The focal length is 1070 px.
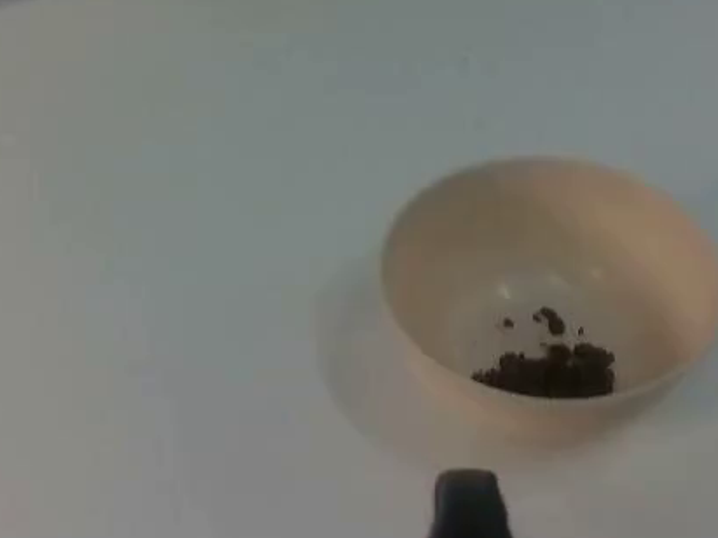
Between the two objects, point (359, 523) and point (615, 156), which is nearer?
point (359, 523)

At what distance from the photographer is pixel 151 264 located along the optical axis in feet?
1.85

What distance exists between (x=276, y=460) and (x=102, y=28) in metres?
0.37

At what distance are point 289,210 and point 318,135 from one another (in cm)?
6.6

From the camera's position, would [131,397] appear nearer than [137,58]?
Yes

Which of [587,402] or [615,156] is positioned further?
[615,156]

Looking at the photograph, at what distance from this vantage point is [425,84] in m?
0.66

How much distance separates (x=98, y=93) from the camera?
670 millimetres

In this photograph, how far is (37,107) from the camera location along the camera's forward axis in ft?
2.17

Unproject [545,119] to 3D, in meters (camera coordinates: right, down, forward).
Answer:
(0.111, -0.089, 0.636)

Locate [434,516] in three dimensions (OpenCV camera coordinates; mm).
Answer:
(7, 24, 104)

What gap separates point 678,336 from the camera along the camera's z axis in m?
0.49

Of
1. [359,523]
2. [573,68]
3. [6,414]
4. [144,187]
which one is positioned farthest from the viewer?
[573,68]

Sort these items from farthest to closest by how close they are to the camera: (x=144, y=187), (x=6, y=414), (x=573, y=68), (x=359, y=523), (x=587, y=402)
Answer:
(x=573, y=68) → (x=144, y=187) → (x=6, y=414) → (x=359, y=523) → (x=587, y=402)

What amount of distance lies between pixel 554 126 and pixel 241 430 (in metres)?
0.27

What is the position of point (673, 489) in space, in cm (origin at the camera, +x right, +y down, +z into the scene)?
(13.5, 9.5, 46.1)

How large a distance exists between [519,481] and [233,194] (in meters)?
0.23

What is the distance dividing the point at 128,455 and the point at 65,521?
39 millimetres

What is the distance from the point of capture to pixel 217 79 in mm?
676

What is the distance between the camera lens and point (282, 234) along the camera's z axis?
577 millimetres

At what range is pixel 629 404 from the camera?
0.42m

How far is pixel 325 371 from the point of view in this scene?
51.2cm

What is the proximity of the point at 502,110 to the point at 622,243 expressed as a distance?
0.527 ft
